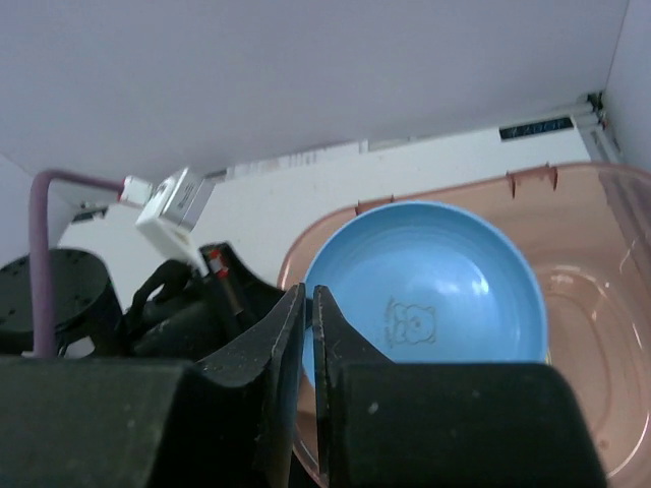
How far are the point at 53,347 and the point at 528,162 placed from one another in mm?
659

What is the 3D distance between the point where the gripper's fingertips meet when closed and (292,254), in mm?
324

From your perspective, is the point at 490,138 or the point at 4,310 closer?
the point at 4,310

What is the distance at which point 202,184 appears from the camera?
282 millimetres

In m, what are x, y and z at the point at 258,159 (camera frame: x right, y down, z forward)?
(-0.146, -0.199, 0.870)

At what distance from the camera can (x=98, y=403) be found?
0.032 metres

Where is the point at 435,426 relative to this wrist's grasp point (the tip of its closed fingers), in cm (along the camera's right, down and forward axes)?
(1.5, -0.2, -11.8)

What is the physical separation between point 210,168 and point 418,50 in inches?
20.05

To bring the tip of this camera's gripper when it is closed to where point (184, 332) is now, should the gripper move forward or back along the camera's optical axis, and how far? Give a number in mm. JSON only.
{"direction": "forward", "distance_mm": 117}

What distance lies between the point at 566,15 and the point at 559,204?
33.0 cm

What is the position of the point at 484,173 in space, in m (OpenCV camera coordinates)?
(0.258, -0.125, 0.645)

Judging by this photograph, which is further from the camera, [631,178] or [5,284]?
[631,178]

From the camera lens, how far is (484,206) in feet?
1.497

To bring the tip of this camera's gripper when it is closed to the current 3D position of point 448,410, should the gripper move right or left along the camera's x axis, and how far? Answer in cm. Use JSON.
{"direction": "right", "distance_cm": 1.6}

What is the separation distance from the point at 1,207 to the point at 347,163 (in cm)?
76.1

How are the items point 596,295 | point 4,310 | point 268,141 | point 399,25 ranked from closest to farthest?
1. point 4,310
2. point 596,295
3. point 399,25
4. point 268,141

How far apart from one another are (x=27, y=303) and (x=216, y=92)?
2.068ft

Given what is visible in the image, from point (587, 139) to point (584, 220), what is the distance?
239 millimetres

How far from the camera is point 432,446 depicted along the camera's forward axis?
32 millimetres

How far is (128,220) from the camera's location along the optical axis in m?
0.895

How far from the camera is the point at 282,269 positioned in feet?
1.524

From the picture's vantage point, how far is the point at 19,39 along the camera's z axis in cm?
66.9

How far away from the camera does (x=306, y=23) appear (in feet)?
2.027

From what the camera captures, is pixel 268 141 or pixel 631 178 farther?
pixel 268 141

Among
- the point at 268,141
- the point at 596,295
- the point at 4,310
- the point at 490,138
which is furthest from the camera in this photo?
the point at 268,141

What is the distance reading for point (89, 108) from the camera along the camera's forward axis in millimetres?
778

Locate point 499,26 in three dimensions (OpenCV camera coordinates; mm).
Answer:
(263, -337, 595)
